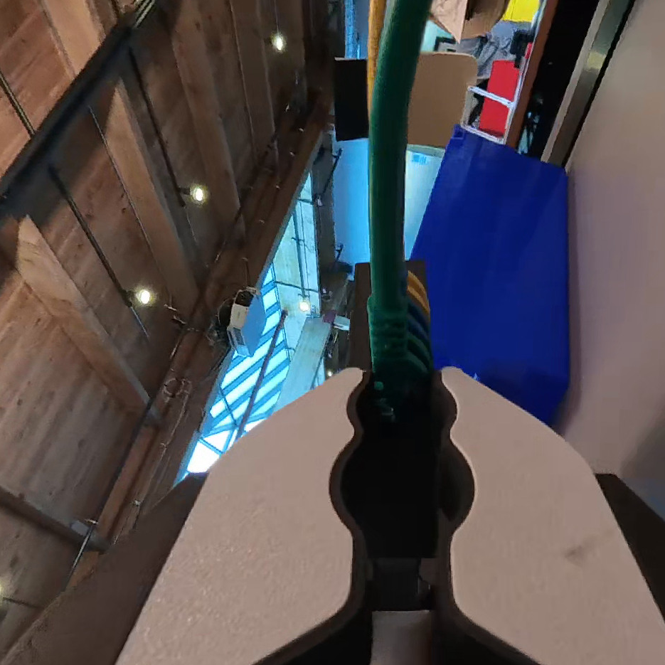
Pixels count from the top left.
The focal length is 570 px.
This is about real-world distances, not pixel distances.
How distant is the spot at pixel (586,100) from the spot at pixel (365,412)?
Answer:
47.6 cm
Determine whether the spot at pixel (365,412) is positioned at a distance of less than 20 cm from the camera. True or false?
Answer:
true
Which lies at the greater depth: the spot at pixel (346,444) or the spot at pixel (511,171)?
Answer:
the spot at pixel (511,171)
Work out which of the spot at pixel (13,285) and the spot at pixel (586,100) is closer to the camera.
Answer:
the spot at pixel (586,100)
